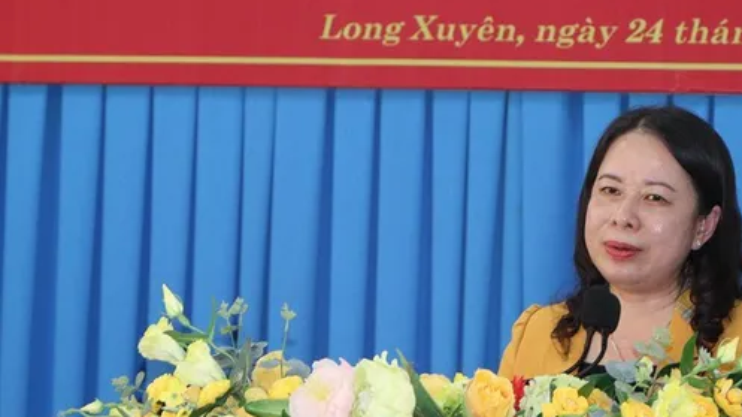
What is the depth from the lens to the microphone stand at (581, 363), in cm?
326.3
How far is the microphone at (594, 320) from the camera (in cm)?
324.2
